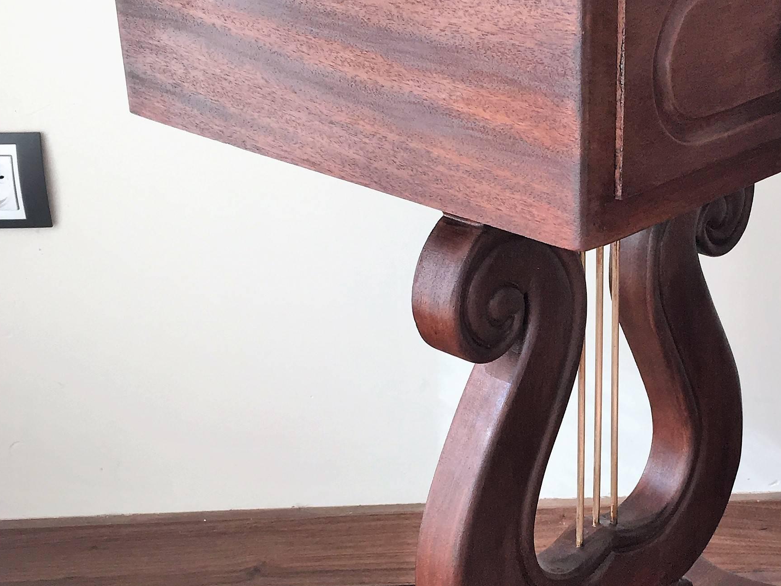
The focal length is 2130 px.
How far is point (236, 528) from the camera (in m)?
1.409
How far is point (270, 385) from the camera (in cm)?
138.0
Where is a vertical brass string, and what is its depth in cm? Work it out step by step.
Pixel: (581, 430)
Endpoints: (581, 543), (585, 252)
Apparent size = sqrt((585 - 581)**2 + (543 - 252)**2) = 291 px
Physical size ~ 14.4 cm
Distance from the camera = focal length * physical size / apparent size = 2130 * 14.4 / 291 = 105.4 cm
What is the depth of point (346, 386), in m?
1.387
